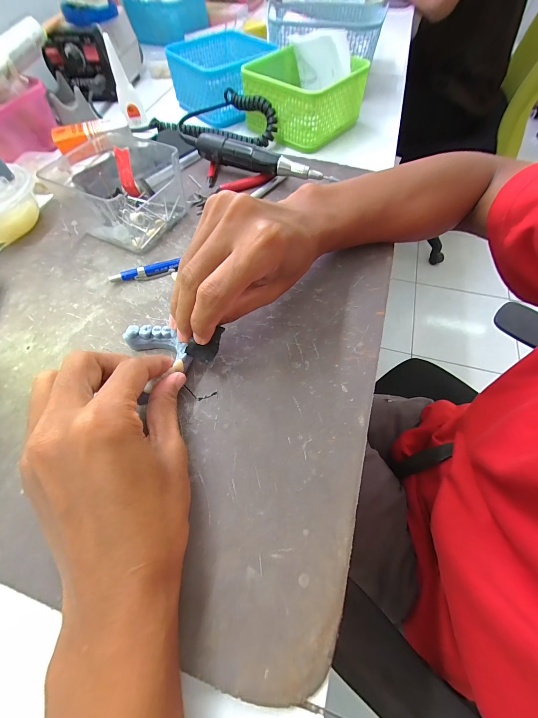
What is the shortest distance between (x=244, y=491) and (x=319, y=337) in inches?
5.16

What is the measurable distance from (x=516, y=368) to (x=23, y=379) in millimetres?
454

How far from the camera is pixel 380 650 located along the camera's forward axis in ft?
0.91

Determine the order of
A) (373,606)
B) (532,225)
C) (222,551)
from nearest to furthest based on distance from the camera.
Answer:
1. (222,551)
2. (532,225)
3. (373,606)

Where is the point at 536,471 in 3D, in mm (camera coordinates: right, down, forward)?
(178, 75, 185)

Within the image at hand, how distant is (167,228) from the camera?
0.981 ft

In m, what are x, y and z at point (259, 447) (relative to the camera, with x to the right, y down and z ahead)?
(-0.007, 0.062, 0.193)

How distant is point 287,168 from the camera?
12.72 inches

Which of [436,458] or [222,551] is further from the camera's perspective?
[436,458]

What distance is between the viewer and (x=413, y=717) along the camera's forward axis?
25.3 centimetres

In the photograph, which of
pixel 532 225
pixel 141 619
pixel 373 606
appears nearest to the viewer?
pixel 141 619

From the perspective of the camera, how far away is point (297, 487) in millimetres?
180

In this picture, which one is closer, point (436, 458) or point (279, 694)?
point (279, 694)

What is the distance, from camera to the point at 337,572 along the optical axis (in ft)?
0.52

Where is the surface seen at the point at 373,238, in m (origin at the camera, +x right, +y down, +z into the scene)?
(0.099, -0.114, 0.263)

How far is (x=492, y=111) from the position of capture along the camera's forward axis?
0.97m

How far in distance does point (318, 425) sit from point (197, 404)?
90 millimetres

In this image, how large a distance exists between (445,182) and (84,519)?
1.231 ft

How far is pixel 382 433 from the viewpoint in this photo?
444mm

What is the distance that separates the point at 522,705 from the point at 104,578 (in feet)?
0.78

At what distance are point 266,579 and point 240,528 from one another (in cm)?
3.0

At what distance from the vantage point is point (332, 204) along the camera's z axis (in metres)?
0.23

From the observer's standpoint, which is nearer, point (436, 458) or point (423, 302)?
point (436, 458)
